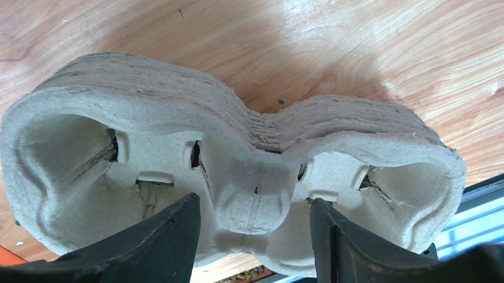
fingertip plane to the pulp cup tray near (147, 103) - 0.005 m.
side offset the pulp cup tray near (147, 103) - Left: 0.037 m.
